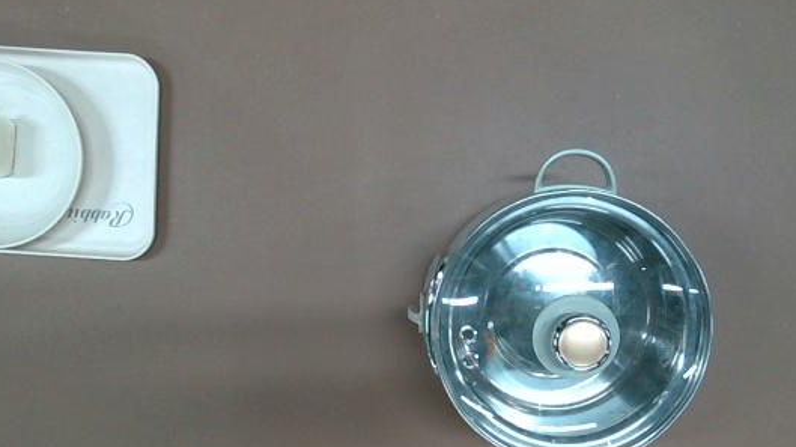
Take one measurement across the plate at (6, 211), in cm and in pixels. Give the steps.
Physical span ~ 19.1 cm
Edge pixels: (21, 66), (21, 244)
Span in the image = 244 - 66 = 178 px
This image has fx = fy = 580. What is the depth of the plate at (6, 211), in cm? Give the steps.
Depth = focal length * physical span / span in the image = 580 * 19.1 / 178 = 62.2 cm
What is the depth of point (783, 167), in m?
0.609
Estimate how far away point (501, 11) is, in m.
0.606
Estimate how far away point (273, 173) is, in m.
0.625
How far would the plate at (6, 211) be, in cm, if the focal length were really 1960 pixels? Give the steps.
Depth = focal length * physical span / span in the image = 1960 * 19.1 / 178 = 210.3 cm
